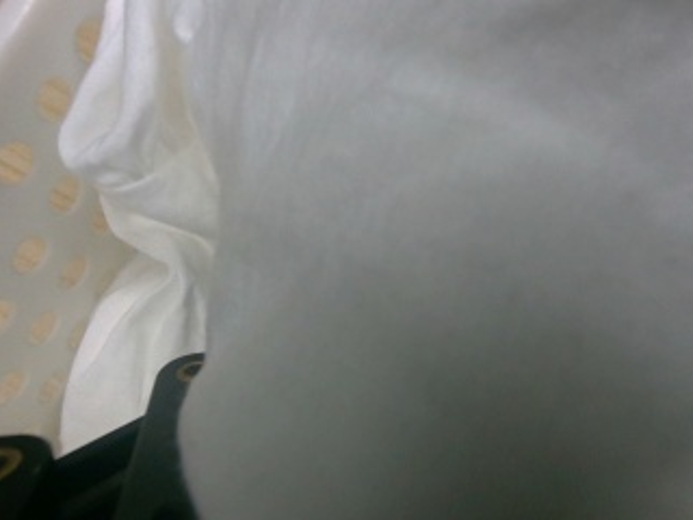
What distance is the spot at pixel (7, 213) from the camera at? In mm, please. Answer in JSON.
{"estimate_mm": 99}

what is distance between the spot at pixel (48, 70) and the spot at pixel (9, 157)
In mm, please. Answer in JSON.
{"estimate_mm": 19}

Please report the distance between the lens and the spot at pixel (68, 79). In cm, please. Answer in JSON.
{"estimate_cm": 10.1}

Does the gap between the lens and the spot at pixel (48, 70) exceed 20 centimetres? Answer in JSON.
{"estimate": false}

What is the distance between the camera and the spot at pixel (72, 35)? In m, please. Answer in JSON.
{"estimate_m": 0.097}

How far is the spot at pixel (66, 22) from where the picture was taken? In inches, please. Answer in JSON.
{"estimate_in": 3.7}

